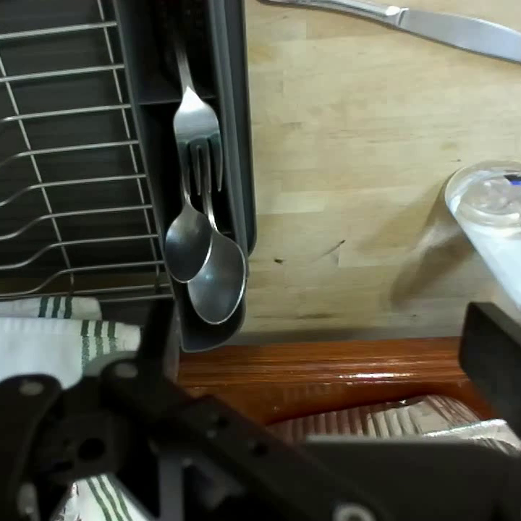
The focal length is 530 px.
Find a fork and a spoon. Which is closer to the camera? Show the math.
Fork: at (199, 147), depth ≈ 31.6 cm
Spoon: at (218, 283), depth ≈ 35.7 cm
Comparison: 31.6 < 35.7
Closer to the camera: fork
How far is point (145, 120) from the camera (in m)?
0.326
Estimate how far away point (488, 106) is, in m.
0.466
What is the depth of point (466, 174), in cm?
49.4
